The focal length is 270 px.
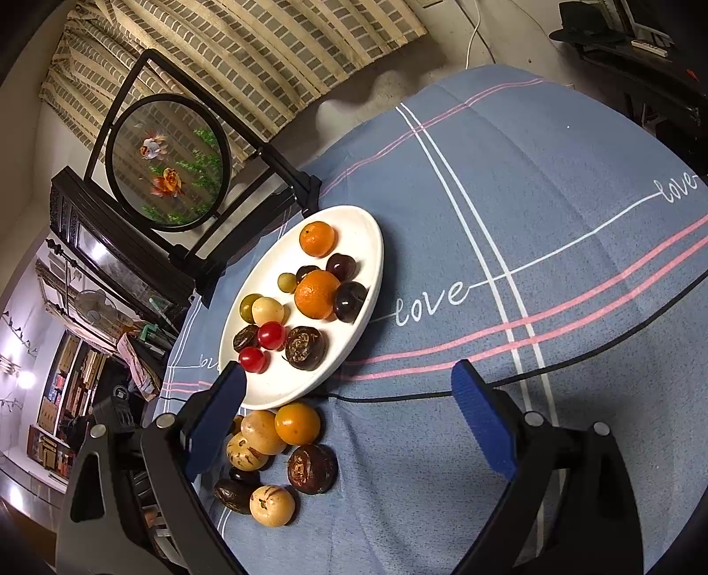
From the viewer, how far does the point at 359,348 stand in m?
0.23

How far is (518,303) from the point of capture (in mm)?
150

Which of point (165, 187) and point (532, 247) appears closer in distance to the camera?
point (532, 247)

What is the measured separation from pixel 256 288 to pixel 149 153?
13.87 inches

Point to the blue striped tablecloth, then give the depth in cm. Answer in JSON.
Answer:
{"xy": [531, 266], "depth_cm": 15.4}

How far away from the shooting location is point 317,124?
0.93 metres

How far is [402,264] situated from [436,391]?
120 millimetres

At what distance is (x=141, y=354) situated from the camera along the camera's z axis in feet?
5.17

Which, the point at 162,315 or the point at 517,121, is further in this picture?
the point at 162,315

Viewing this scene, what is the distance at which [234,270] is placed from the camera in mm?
550

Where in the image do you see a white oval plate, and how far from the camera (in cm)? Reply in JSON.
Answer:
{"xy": [266, 394], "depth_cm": 25.4}

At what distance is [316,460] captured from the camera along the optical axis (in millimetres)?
168

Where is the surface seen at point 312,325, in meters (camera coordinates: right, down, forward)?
(-0.040, 0.037, 0.276)

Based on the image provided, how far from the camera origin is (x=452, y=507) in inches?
4.29

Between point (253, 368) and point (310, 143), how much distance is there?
0.99 metres

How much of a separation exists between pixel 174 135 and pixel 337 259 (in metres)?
0.39

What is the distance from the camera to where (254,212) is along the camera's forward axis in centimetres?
48.9

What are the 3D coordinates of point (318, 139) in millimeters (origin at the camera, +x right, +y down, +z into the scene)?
(-131, -604, 978)

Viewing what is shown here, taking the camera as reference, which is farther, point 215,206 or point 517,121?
point 215,206
